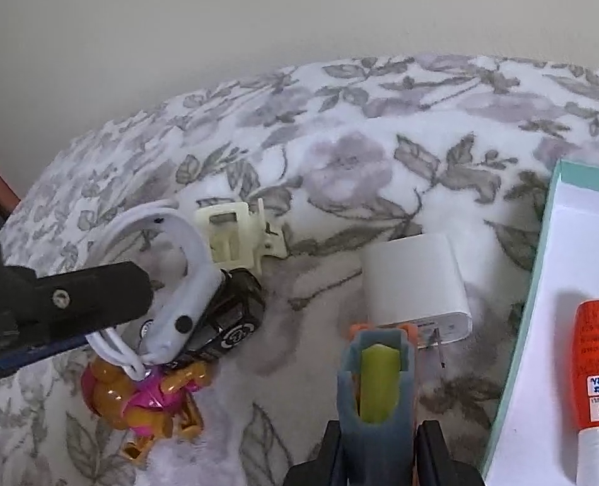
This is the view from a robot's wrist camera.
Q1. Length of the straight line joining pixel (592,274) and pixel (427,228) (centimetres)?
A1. 8.8 centimeters

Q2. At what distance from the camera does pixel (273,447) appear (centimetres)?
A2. 15.4 centimeters

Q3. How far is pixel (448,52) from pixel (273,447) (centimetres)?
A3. 36.8 centimeters

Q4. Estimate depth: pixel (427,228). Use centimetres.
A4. 19.8 centimeters

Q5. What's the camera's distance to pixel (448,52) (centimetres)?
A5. 33.4 centimeters

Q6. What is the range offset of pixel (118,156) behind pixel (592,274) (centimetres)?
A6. 32.7 centimeters

